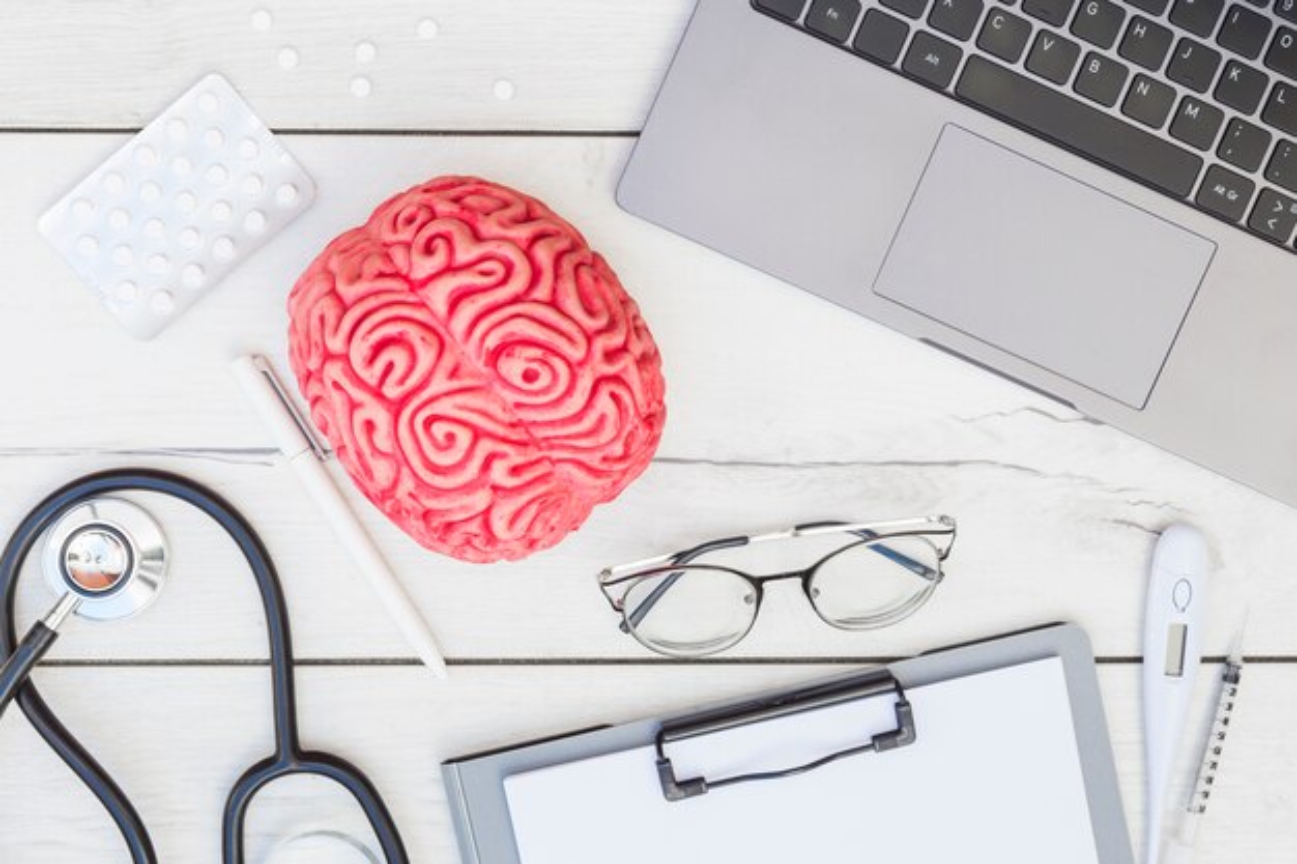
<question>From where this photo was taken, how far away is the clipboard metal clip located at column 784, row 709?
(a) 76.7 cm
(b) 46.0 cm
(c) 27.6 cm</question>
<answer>a</answer>
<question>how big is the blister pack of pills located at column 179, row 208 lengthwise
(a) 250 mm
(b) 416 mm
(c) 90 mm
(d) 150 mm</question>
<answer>c</answer>
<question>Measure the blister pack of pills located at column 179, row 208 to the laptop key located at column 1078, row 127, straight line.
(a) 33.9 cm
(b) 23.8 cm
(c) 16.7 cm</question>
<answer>a</answer>
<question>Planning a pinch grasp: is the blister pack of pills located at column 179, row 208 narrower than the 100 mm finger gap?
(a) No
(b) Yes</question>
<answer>b</answer>
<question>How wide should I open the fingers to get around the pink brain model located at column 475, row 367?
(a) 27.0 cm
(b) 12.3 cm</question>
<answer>b</answer>
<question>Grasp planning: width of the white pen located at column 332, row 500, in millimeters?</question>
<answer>9 mm.</answer>
